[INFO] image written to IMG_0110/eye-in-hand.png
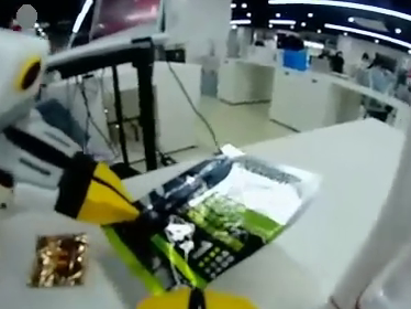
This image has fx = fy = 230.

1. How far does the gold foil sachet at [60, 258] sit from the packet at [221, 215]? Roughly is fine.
6in
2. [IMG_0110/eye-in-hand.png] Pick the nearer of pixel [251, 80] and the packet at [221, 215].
The packet at [221, 215]
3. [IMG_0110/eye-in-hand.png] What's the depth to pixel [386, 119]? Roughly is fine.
94in
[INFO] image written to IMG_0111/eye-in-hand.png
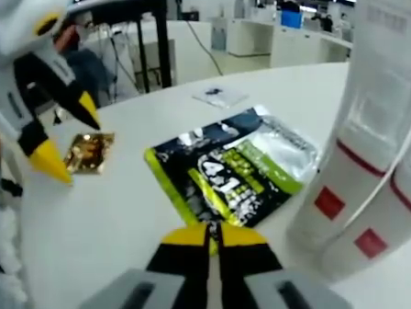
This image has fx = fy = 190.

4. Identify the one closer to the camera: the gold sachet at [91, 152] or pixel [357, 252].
Pixel [357, 252]
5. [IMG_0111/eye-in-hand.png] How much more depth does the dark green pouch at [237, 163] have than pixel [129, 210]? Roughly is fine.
1in
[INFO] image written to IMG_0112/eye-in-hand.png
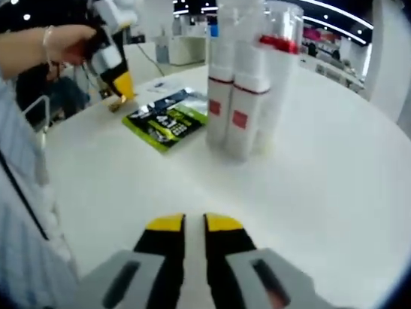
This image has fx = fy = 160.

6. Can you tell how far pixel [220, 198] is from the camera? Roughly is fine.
6in
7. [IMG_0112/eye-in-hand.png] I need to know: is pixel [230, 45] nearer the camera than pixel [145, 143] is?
Yes
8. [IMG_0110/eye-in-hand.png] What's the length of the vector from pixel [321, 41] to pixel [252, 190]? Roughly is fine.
229in
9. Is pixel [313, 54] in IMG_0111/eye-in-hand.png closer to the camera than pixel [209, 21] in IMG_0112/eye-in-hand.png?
Yes
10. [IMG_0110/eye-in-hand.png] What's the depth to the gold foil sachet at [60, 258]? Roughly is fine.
7in
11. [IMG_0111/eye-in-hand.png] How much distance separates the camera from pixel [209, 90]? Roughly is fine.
12in
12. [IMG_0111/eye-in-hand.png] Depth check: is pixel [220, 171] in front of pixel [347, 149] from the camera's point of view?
No
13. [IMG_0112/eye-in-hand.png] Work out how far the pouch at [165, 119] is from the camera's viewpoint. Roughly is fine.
9in
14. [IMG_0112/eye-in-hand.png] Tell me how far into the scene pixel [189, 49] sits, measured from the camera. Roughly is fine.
111in
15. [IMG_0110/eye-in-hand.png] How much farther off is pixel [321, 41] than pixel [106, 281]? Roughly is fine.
171in
